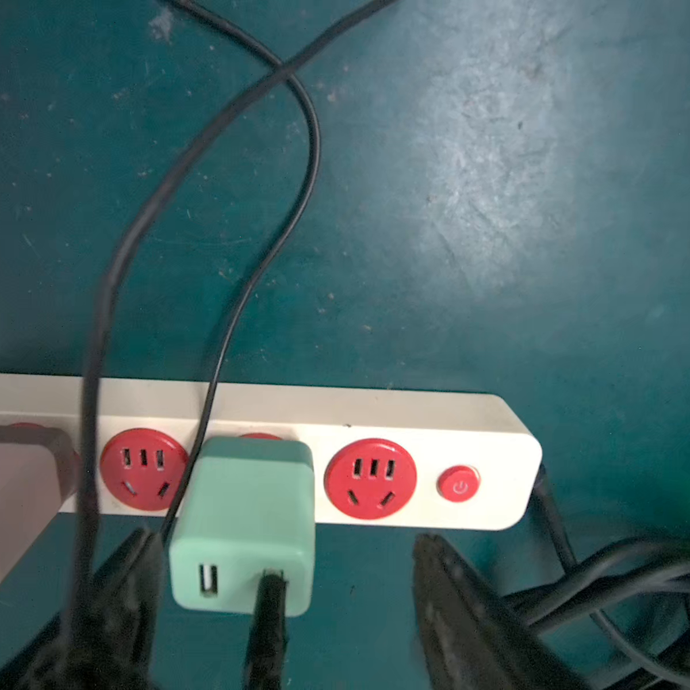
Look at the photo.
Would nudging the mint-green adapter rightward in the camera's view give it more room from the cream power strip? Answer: no
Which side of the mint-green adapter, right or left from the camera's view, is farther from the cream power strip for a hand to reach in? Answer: left
